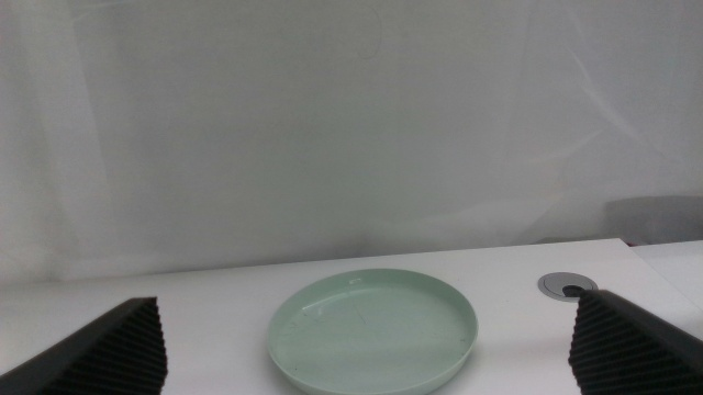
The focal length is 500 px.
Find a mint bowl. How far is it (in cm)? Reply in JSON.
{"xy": [376, 327], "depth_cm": 46.0}
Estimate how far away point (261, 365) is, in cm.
42.5
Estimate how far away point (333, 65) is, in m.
0.547
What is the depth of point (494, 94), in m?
0.576
